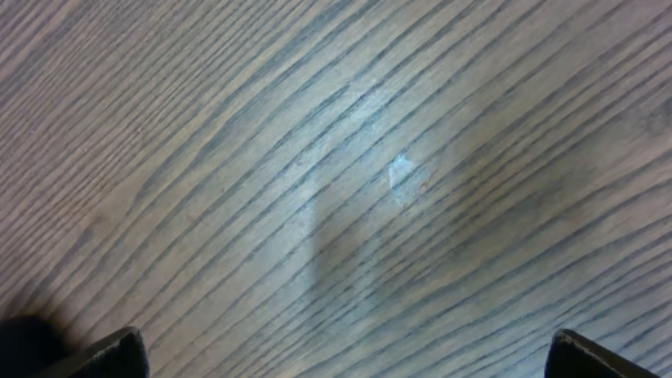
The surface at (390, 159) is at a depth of 18 cm.
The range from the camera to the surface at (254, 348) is 20 cm.
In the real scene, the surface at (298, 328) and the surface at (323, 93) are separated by 11 cm, point to point.
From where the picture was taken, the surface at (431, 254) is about 18 cm away.
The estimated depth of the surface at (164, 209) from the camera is 21 cm.
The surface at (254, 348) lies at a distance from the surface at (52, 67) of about 17 cm.
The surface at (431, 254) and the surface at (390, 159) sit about 5 cm from each other.
